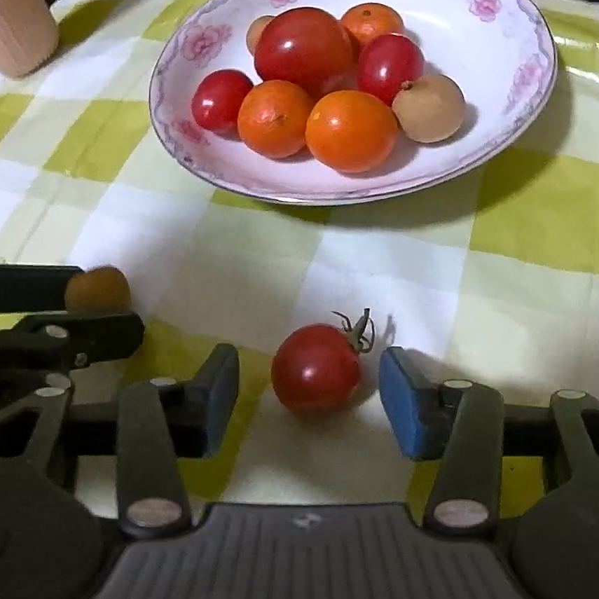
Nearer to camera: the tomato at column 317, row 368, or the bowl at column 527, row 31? the tomato
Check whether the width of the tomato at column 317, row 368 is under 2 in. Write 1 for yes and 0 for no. 1
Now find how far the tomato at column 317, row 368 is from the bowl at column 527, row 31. about 6.8 in
